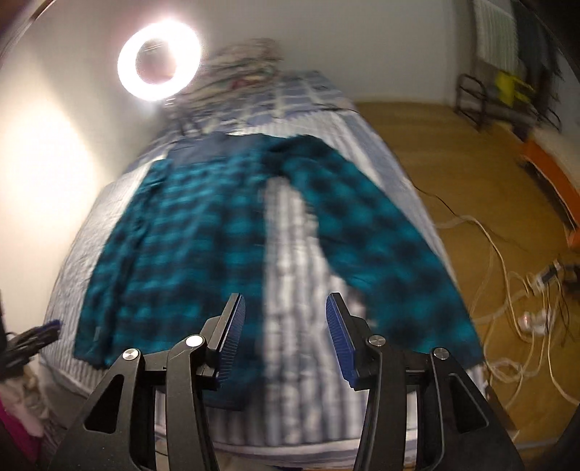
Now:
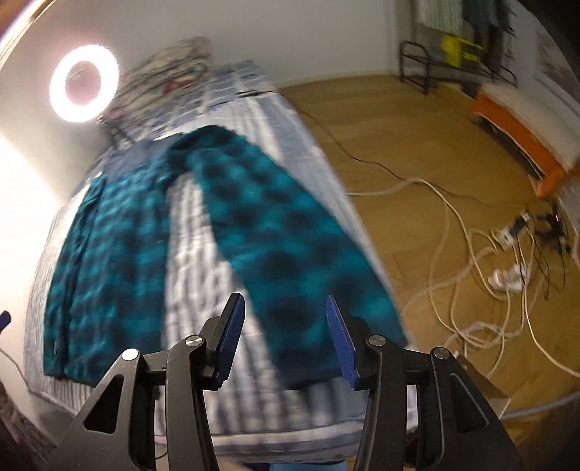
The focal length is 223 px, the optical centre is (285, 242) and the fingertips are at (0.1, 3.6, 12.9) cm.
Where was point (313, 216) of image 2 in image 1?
[417, 247]
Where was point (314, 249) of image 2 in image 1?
[420, 279]
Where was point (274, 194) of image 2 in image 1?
[381, 219]
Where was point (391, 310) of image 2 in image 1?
[474, 336]
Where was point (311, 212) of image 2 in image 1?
[416, 244]
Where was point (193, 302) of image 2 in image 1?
[302, 313]
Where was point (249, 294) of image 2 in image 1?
[369, 313]
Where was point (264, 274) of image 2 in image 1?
[384, 296]
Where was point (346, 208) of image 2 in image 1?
[437, 243]
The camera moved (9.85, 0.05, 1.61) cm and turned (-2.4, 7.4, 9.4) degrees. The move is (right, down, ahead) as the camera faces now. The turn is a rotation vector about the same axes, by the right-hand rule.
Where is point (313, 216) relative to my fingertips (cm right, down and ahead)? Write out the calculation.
In image 1: (417, 247)
Lens distortion: too large to triangulate
Estimated depth ≈ 24.4 cm
Right of the camera = (x - centre x) × depth / focal length = (313 - 285) × 24.4 / 223 = 3.1 cm
Down from the camera = (y - centre y) × depth / focal length = (216 - 242) × 24.4 / 223 = -2.8 cm
From the fingertips = (right, down, depth) - fingertips = (3.1, -2.8, 24.4) - (0.1, 3.6, 12.9) = (3.0, -6.4, 11.5) cm
Between the fingers? no
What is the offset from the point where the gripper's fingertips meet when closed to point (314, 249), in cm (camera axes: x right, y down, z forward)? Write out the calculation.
In image 1: (420, 279)
Lens distortion: too large to triangulate
Estimated depth ≈ 21.7 cm
Right of the camera = (x - centre x) × depth / focal length = (314 - 285) × 21.7 / 223 = 2.8 cm
Down from the camera = (y - centre y) × depth / focal length = (249 - 242) × 21.7 / 223 = 0.7 cm
From the fingertips = (right, down, depth) - fingertips = (2.8, 0.7, 21.7) - (0.1, 3.6, 12.9) = (2.7, -2.9, 8.8) cm
Between the fingers? no
